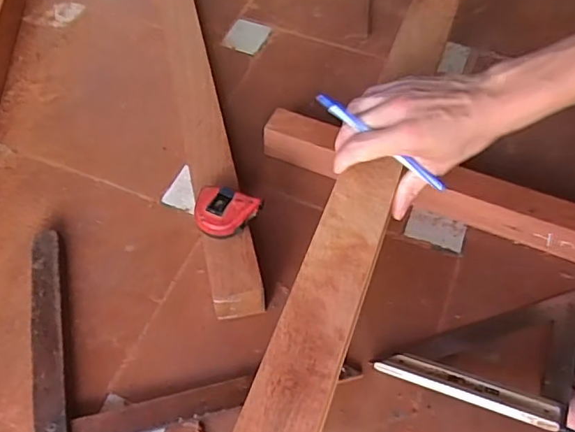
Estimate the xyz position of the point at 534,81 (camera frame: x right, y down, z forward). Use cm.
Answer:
(19.6, -10.6, 42.7)

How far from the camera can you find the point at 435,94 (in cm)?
45.7

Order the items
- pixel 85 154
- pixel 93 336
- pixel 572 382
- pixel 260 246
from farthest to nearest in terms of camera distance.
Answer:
pixel 85 154 → pixel 260 246 → pixel 93 336 → pixel 572 382

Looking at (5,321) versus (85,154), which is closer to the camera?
(5,321)

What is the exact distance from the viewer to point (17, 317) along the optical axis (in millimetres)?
588

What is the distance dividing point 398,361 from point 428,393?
4.4 cm

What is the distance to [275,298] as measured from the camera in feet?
1.990

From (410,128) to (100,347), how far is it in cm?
39.7

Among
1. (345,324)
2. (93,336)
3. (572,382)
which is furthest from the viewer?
(93,336)

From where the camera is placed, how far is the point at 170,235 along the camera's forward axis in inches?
26.00

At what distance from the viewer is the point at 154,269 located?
62.8 centimetres

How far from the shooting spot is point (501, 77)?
441 mm

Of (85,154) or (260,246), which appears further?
(85,154)

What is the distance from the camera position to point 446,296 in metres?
0.614

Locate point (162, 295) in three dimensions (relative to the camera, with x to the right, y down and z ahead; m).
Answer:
(-0.145, 0.092, 0.611)

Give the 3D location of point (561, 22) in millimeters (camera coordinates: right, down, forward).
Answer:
(465, -327, 920)

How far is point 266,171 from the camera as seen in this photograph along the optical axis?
28.01 inches

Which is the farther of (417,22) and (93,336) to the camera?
(417,22)

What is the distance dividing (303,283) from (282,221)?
0.232 m

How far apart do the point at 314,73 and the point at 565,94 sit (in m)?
0.469

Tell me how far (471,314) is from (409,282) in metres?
0.077

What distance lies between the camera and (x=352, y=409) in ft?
1.763

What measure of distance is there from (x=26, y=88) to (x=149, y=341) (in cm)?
45.7
